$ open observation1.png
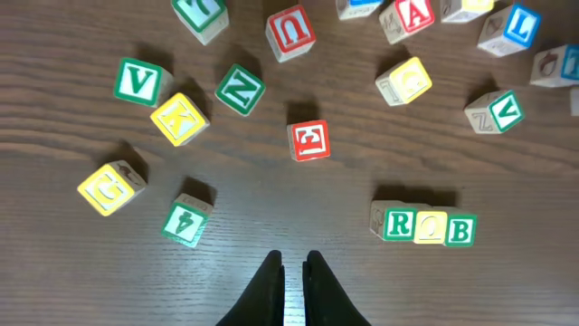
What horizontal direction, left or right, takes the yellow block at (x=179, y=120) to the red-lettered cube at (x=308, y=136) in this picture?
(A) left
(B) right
(B) right
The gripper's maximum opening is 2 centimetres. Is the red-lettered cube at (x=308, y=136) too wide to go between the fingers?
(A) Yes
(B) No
(A) Yes
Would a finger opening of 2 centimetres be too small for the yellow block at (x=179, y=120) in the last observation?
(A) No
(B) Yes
(B) Yes
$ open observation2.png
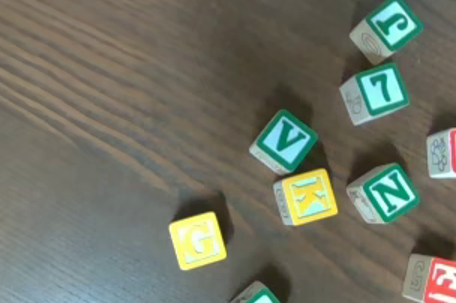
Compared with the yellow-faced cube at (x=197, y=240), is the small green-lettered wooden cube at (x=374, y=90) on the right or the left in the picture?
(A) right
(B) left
(A) right
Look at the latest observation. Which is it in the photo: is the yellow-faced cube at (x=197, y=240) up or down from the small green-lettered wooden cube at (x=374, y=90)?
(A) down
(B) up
(A) down
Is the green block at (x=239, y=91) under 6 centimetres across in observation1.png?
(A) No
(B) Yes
(B) Yes
